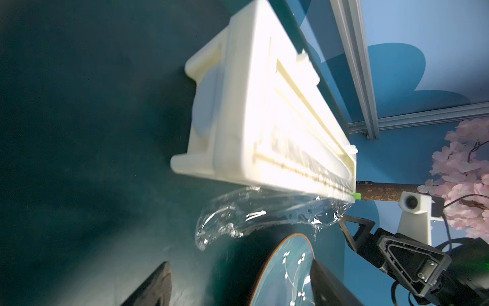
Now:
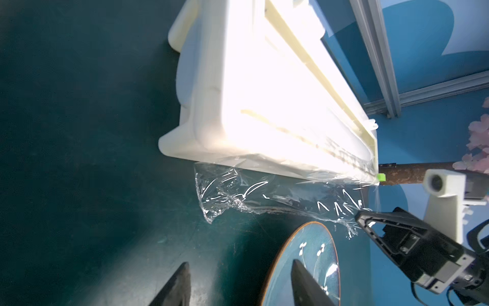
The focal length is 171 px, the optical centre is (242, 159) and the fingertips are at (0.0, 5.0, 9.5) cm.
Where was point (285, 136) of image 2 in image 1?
[283, 171]
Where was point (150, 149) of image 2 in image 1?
[162, 165]
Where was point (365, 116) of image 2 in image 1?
[347, 142]
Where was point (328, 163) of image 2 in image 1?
[312, 188]
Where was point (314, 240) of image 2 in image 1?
[296, 250]
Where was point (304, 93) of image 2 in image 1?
[298, 127]
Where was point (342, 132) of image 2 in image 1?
[326, 157]
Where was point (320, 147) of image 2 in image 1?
[308, 175]
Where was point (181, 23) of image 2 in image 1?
[201, 61]
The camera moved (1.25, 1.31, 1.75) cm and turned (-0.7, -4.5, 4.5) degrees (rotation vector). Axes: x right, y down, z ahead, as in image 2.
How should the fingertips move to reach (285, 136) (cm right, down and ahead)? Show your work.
Same point in image 1: (283, 171)
Lens distortion: small, but non-square pixels can throw off triangulation
Depth: about 8.3 cm
Right of the camera = (x - centre x) * depth / focal length = (285 - 242) * 8.3 / 171 = 2.1 cm
Down from the camera = (y - centre y) * depth / focal length = (136 - 159) * 8.3 / 171 = -1.1 cm
Offset = (right, down, depth) - fingertips = (2.1, -1.1, 8.3) - (0.0, 5.0, 9.5) = (2.1, -6.1, -1.2) cm
Between the fingers? no
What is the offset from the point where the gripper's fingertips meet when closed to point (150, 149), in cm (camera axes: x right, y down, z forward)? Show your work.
Same point in image 1: (162, 165)
Lens distortion: small
Without the rotation = (162, 165) rotated by (0.7, 4.5, -4.5) degrees = (178, 168)
Shift in x = 178 - 150 = 28 px
Pixels from centre = 178 - 242 = -64 px
Depth = (focal length * move right - pixels from centre * move ahead) / shift = (171 * 1.25 - (-64) * 1.75) / 28 = (213.75 - (-112)) / 28 = 325.75 / 28 = 11.6 cm
Right of the camera = (x - centre x) * depth / focal length = (150 - 242) * 11.6 / 171 = -6.2 cm
Down from the camera = (y - centre y) * depth / focal length = (149 - 159) * 11.6 / 171 = -0.7 cm
Offset = (right, down, depth) - fingertips = (-6.2, -0.7, 11.6) - (0.0, 5.0, 9.5) = (-6.2, -5.7, 2.1) cm
Between the fingers? no
